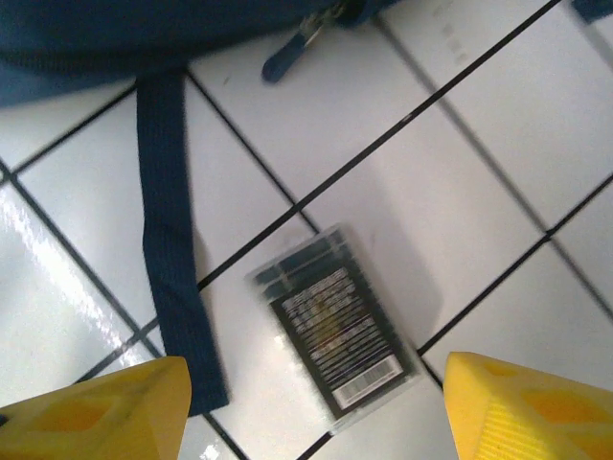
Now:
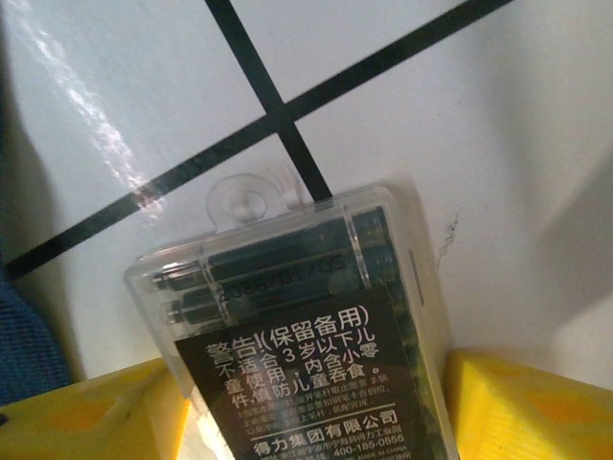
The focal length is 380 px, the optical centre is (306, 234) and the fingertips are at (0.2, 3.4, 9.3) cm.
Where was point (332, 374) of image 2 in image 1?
[338, 304]
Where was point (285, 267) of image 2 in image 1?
[309, 262]
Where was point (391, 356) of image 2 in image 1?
[361, 289]
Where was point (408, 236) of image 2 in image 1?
[354, 240]
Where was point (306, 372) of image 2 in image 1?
[327, 306]
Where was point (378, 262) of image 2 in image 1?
[345, 251]
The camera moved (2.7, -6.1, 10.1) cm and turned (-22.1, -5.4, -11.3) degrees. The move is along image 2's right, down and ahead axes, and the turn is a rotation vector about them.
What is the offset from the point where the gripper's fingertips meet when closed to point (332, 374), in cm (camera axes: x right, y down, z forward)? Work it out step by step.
Same point in image 1: (338, 304)
Lens distortion: small
With the camera's turn undone = (338, 304) rotated by (22.1, 5.4, 11.3) degrees = (375, 165)
Shift in y = 165 - 374 = -209 px
Pixels from centre = 165 - 234 = -69 px
Depth = (focal length * move down - pixels from centre * move ahead) / shift = (380 * (-6.1) - (-69) * 10.1) / (-209) = (-2318 - (-696.9)) / (-209) = -1621.1 / (-209) = 7.8 cm
Right of the camera = (x - centre x) * depth / focal length = (332 - 306) * 7.8 / 380 = 0.5 cm
Down from the camera = (y - centre y) * depth / focal length = (374 - 234) * 7.8 / 380 = 2.9 cm
Offset = (right, down, depth) - fingertips = (0.5, 2.9, 7.8) - (0.2, 3.4, 9.3) = (0.3, -0.5, -1.5) cm
Between the fingers? maybe
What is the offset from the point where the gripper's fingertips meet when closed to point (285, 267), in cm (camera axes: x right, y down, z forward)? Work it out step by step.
Same point in image 1: (309, 262)
Lens distortion: small
With the camera's turn undone = (309, 262) rotated by (22.1, 5.4, 11.3) degrees = (355, 116)
Shift in y = 116 - 267 = -151 px
Pixels from centre = 116 - 234 = -118 px
Depth = (focal length * move down - pixels from centre * move ahead) / shift = (380 * (-6.1) - (-118) * 10.1) / (-151) = (-2318 - (-1191.8)) / (-151) = -1126.2 / (-151) = 7.5 cm
Right of the camera = (x - centre x) * depth / focal length = (285 - 306) * 7.5 / 380 = -0.4 cm
Down from the camera = (y - centre y) * depth / focal length = (267 - 234) * 7.5 / 380 = 0.7 cm
Offset = (right, down, depth) - fingertips = (-0.4, 0.7, 7.5) - (0.2, 3.4, 9.3) = (-0.6, -2.7, -1.8) cm
Between the fingers? no
